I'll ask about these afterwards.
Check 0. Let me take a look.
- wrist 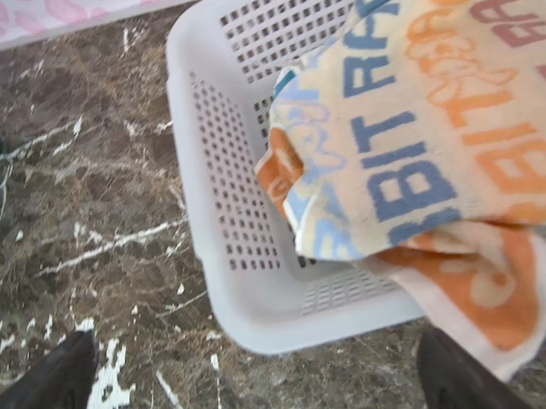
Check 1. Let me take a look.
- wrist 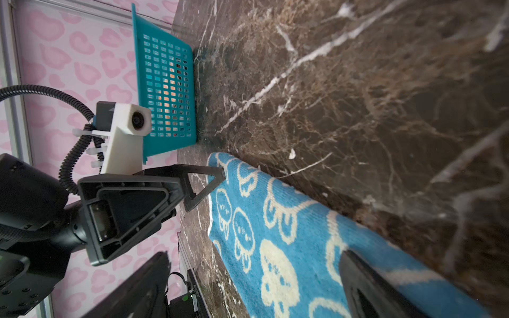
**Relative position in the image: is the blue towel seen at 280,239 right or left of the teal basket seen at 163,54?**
Right.

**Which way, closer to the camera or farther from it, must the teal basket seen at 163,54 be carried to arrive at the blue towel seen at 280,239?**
Closer.

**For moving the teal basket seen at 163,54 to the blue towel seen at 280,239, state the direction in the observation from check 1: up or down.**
Down.

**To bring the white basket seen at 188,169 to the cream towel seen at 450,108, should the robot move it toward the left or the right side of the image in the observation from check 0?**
Right.

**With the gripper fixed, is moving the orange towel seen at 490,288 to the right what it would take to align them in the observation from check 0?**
Nope.

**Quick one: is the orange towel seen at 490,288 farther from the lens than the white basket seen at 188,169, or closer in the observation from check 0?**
Closer.

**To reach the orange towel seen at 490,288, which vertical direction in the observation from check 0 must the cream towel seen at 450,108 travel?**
Down.

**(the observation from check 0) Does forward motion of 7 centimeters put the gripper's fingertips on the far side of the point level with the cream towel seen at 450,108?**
Nope.

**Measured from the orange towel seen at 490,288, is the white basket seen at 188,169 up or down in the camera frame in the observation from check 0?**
Up.

